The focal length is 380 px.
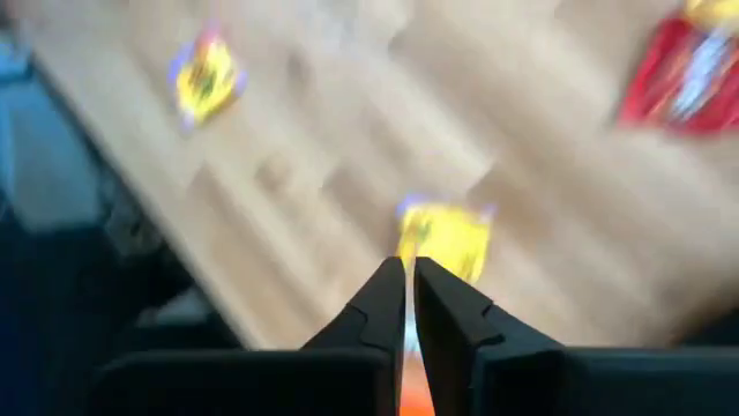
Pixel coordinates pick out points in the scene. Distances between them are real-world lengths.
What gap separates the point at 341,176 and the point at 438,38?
0.149 metres

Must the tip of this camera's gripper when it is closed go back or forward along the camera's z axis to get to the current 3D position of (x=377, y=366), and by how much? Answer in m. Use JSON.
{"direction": "back", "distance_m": 0.073}

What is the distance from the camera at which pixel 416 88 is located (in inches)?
12.96

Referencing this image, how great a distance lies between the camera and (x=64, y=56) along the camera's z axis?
48.3 cm

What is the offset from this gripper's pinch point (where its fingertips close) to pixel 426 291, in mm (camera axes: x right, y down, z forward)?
(1, 1, -22)

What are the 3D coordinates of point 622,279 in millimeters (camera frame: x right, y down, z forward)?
(189, 54, 285)

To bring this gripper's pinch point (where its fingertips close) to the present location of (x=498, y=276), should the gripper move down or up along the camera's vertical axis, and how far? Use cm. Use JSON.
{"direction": "down", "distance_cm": 3.9}

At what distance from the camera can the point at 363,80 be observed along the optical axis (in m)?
0.346

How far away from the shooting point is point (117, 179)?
0.462 meters

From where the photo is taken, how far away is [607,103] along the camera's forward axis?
0.919 feet

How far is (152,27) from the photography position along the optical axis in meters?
0.428

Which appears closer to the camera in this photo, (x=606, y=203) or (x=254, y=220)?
(x=606, y=203)

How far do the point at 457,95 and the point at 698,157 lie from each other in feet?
0.586

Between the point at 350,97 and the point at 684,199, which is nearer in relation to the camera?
the point at 684,199

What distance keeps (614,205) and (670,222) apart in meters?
0.038

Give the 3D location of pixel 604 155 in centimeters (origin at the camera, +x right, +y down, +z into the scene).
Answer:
(17.3, -4.0, 28.3)

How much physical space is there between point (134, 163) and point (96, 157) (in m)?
0.064

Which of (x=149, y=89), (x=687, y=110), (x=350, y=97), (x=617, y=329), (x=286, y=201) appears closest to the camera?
(x=687, y=110)

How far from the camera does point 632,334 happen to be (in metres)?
0.286

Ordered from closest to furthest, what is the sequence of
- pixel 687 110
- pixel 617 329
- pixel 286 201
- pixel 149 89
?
1. pixel 687 110
2. pixel 617 329
3. pixel 286 201
4. pixel 149 89

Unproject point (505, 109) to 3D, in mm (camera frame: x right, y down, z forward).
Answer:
(105, -81, 305)

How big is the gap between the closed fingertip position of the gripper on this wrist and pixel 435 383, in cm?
3.3

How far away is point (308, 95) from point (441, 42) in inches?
5.28

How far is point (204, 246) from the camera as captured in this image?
0.425 m

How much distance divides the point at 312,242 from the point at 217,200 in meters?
0.125

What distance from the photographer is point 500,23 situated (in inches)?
11.87
